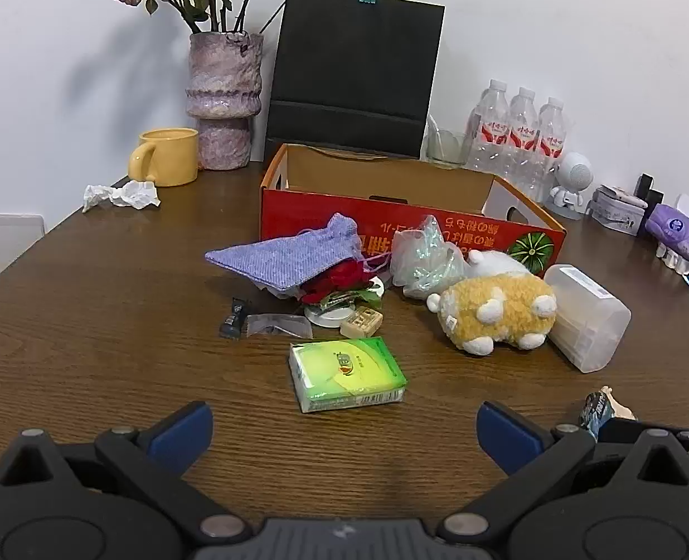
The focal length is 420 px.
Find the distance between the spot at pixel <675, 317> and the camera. 443 mm
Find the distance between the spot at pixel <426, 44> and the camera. 577 mm
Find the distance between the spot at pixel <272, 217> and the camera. 398 mm
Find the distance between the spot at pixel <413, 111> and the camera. 631 mm
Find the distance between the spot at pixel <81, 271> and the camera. 355 mm
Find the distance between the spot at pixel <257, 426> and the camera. 233 mm
